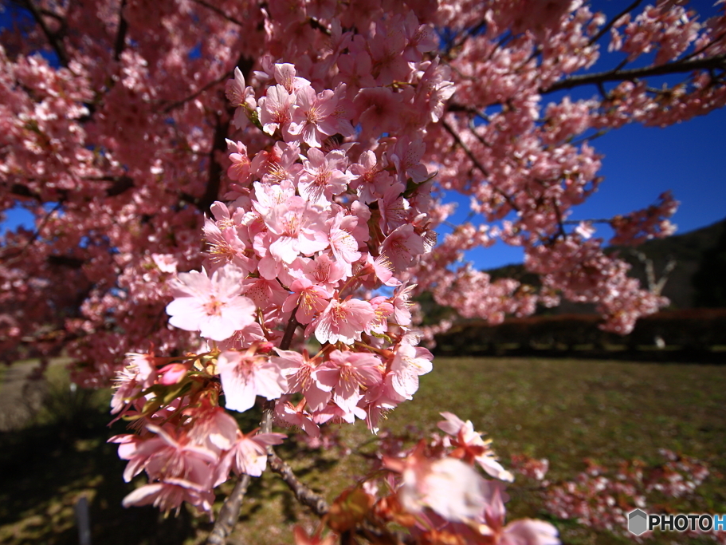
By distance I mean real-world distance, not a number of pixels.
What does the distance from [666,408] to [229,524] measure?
32.2 ft

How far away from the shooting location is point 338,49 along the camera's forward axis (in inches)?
47.8

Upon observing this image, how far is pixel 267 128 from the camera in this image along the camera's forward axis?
1.06 meters

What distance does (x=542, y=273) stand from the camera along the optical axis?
12.1 ft

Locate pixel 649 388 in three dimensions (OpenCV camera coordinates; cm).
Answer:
(767, 309, 869)

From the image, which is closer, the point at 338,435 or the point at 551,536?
the point at 551,536

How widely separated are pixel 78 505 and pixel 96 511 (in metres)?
2.05

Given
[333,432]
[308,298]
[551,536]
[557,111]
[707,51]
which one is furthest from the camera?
[333,432]

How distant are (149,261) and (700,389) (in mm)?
12119

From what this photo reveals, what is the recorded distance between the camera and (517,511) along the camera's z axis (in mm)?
4076

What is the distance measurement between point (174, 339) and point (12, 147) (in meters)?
1.81

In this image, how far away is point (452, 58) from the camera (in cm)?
319

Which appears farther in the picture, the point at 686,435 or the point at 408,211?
the point at 686,435

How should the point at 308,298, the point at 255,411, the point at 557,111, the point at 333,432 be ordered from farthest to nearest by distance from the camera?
the point at 255,411 → the point at 333,432 → the point at 557,111 → the point at 308,298

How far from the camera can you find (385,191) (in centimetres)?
101

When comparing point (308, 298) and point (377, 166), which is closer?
point (308, 298)

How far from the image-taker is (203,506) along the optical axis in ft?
2.33

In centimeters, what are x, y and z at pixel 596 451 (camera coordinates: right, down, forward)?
(399, 305, 554)

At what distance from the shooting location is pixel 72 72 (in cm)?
258

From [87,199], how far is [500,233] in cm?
619

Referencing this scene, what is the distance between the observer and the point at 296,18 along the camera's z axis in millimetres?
1325

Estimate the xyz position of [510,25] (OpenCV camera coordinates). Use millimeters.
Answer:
(929, -1557, 2040)

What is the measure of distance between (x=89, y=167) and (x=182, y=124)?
1.33 metres
